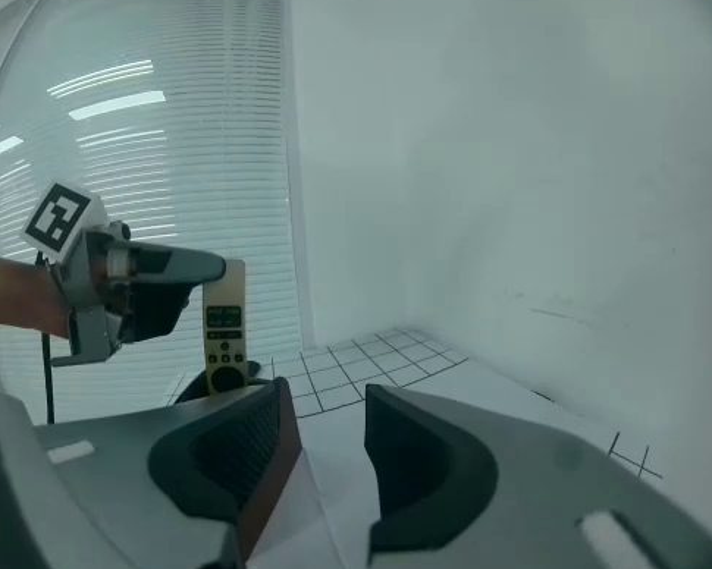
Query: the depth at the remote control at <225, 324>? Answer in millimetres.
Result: approx. 182 mm
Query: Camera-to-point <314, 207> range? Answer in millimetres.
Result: approx. 498 mm
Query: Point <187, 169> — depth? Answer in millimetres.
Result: approx. 387 mm
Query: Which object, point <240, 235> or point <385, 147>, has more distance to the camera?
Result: point <385, 147>
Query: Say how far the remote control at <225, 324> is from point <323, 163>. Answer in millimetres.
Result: approx. 456 mm
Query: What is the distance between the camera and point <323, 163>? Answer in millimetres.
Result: approx. 492 mm
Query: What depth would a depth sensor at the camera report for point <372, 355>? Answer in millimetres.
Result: approx. 491 mm
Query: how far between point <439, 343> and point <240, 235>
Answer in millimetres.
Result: approx. 539 mm
